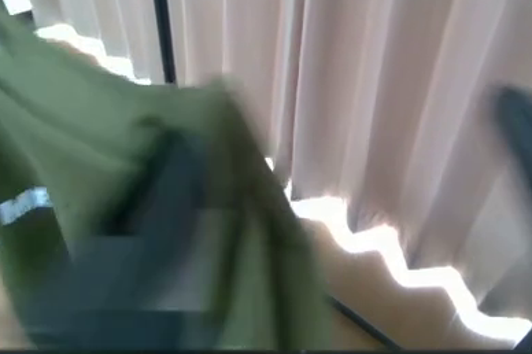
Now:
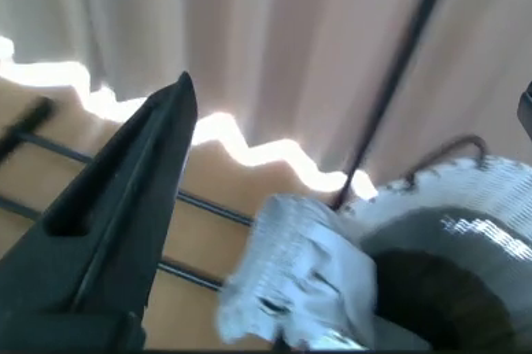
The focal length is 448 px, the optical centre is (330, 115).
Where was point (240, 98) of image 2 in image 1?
[411, 211]
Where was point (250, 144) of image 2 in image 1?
[410, 265]
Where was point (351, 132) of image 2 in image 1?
[521, 276]
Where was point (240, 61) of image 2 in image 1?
[415, 183]
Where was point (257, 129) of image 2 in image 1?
[420, 249]
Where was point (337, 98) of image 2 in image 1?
[511, 238]
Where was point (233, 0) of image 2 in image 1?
[419, 130]
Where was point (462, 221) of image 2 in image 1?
out of view
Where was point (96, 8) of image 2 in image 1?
[298, 118]
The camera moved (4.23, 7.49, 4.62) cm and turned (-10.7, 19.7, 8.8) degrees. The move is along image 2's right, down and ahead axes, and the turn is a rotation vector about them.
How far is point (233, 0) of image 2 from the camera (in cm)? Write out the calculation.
Match in image 1: (419, 130)
Lens distortion: small
With the camera's turn undone = (419, 130) rotated by (10.7, -19.7, -8.8) degrees = (258, 44)
Shift in y = 44 - 0 = 44 px
Pixels from centre = 44 - 115 = -71 px
Depth = (focal length × move down - pixels from centre × move ahead) / shift = (448 × 7.49 - (-71) × 4.62) / 44 = (3355.52 - (-328.02)) / 44 = 3683.54 / 44 = 83.7 cm
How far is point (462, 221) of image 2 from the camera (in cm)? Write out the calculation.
Match in image 1: out of view, so can't triangulate
Estimated depth ≈ 78.0 cm
